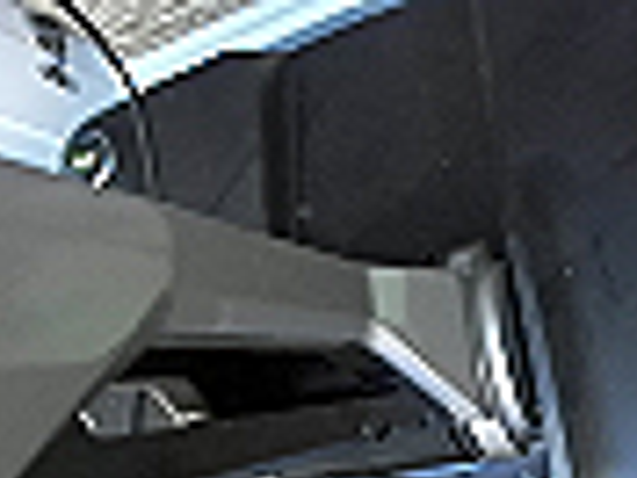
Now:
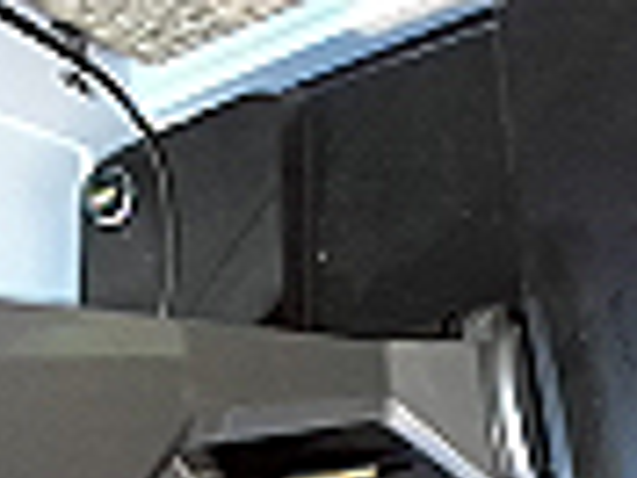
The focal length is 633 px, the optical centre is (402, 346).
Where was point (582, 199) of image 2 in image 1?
[562, 139]
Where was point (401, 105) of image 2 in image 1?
[381, 57]
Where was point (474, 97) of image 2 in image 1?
[453, 47]
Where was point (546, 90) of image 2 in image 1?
[524, 33]
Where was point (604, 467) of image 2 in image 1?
[589, 402]
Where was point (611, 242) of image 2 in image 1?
[592, 181]
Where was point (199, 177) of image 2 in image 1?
[179, 137]
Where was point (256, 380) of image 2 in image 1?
[234, 277]
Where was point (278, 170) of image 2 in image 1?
[259, 126]
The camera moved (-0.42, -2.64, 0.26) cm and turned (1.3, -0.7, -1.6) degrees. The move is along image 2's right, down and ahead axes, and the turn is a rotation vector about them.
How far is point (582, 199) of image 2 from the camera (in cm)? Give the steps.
In image 1: (562, 139)
Lens distortion: small
With the camera's turn undone = (562, 139) rotated by (-1.3, 0.7, 1.6) degrees = (575, 159)
Parallax in y = 159 - 199 = -40 px
Pixels from centre = 159 - 346 = -187 px
Depth = (focal length * move down - pixels from centre * move ahead) / parallax = (633 * (-2.64) - (-187) * 0.26) / (-40) = (-1671.12 - (-48.62)) / (-40) = -1622.5 / (-40) = 40.6 cm
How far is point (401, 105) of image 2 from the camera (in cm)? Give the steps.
In image 1: (381, 57)
Lens distortion: small
With the camera's turn undone = (381, 57) rotated by (-1.3, 0.7, 1.6) degrees = (397, 74)
Parallax in y = 74 - 105 = -31 px
Pixels from centre = 74 - 346 = -272 px
Depth = (focal length * move down - pixels from centre * move ahead) / parallax = (633 * (-2.64) - (-272) * 0.26) / (-31) = (-1671.12 - (-70.72)) / (-31) = -1600.4 / (-31) = 51.6 cm
